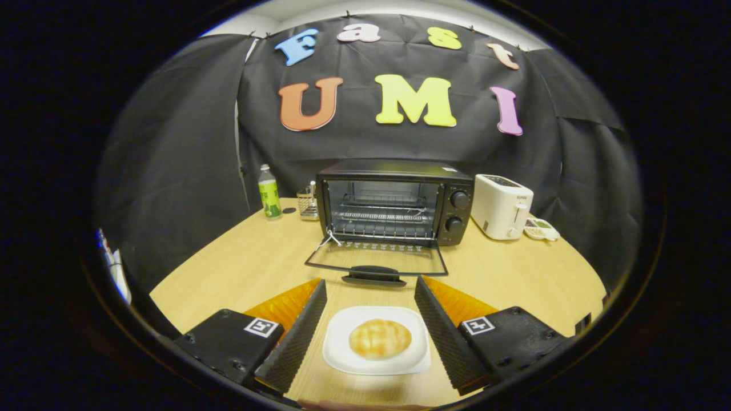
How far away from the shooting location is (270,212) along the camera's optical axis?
0.55 m

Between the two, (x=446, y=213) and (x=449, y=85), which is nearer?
(x=446, y=213)

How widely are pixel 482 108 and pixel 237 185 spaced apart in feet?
4.11

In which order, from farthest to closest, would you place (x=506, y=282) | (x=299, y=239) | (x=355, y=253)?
(x=299, y=239)
(x=355, y=253)
(x=506, y=282)

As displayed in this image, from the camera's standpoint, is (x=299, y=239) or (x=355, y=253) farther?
(x=299, y=239)

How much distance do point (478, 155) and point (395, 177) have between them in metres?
0.57

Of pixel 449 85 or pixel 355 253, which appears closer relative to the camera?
pixel 355 253

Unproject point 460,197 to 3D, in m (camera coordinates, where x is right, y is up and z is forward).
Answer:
(0.176, 0.035, 0.334)

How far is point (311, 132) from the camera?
702 millimetres

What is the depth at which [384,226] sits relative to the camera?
46.5cm

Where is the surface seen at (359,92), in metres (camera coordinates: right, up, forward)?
(-0.046, 0.592, 0.641)

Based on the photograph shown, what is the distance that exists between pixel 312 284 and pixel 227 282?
31.9cm

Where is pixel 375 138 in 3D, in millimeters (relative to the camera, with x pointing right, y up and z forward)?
(21, 344, 701)

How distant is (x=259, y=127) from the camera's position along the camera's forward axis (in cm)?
68.6

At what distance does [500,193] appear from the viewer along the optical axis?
382 mm

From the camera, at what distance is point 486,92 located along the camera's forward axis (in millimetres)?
565

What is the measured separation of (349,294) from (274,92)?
0.99 metres

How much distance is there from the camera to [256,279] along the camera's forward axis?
308mm

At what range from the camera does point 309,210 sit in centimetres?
56.4

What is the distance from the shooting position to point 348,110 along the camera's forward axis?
2.192ft

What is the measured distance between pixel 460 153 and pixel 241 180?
105.2cm

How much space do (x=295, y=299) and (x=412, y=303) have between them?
0.748 feet

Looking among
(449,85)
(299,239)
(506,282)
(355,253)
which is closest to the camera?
(506,282)
